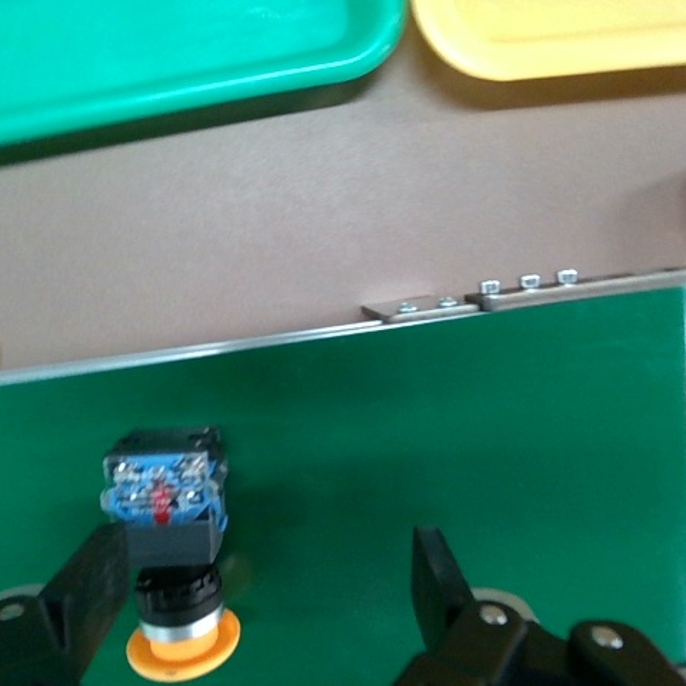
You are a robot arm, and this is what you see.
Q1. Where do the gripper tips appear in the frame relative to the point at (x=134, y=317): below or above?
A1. In the frame, the gripper tips are below the point at (x=134, y=317).

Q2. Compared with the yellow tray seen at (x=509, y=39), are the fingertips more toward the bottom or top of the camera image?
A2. The fingertips are closer to the bottom edge than the yellow tray seen at (x=509, y=39).

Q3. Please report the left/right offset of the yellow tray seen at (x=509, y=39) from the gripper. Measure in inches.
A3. Estimate: 3.9 in to the right.

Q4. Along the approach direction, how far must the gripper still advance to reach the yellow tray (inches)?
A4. Around 4.0 in forward.

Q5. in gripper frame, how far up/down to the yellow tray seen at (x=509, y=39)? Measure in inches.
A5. Shift 7.3 in up.

